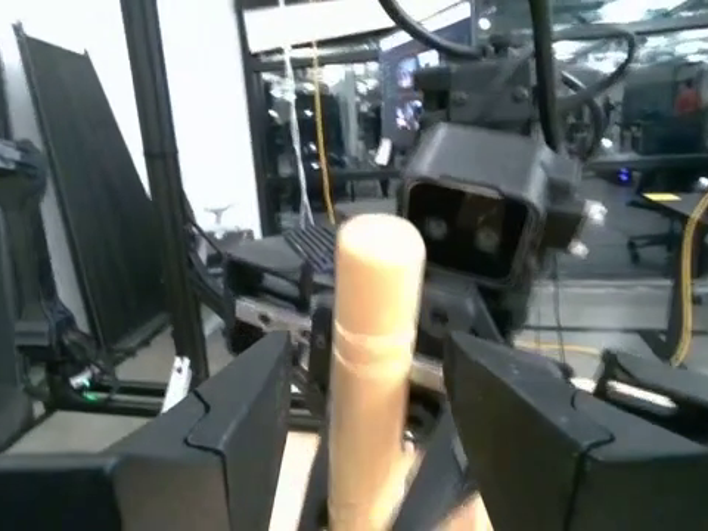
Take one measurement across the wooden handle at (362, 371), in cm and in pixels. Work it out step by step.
Physical size ≈ 1.6 cm
Edges: (332, 370), (407, 374)
Size in pixels = √((407 − 332)² + (374 − 370)²) = 75 px
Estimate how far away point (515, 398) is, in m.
0.074
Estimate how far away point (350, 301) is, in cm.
9.4
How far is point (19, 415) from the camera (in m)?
1.296
